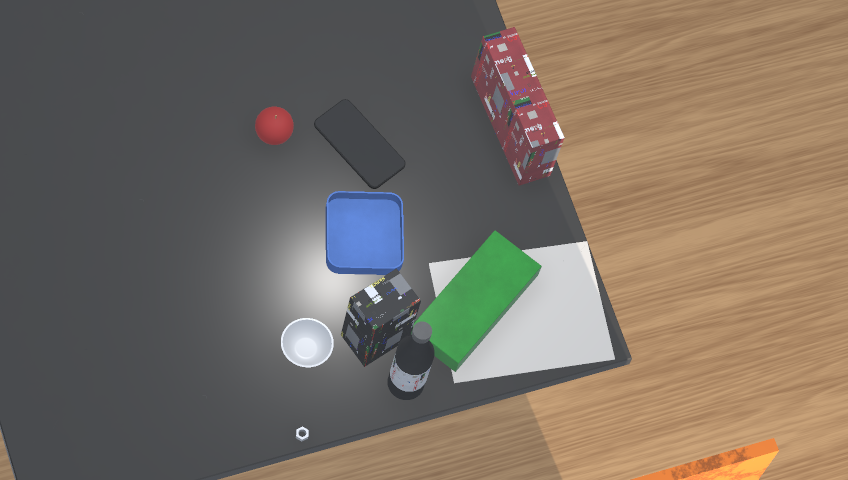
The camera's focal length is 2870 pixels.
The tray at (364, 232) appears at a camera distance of 4.7 m.
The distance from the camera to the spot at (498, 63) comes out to 4.7 m.
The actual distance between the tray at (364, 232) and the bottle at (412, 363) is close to 0.3 m.
